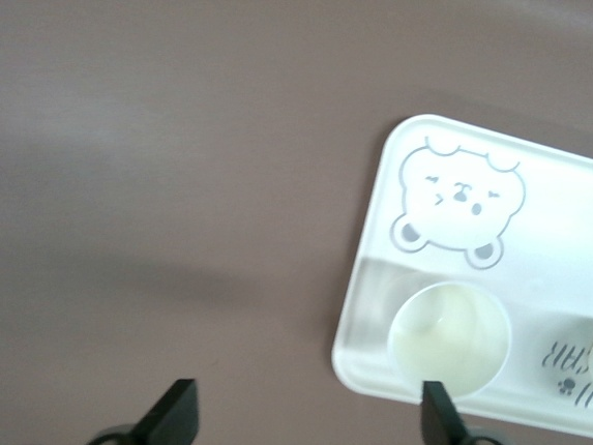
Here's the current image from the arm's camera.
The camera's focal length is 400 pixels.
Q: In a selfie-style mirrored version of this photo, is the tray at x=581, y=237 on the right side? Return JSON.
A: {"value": "no"}
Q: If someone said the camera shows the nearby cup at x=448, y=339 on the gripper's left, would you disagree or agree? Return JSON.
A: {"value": "disagree"}
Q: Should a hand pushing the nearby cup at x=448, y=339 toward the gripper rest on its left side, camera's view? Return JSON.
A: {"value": "no"}
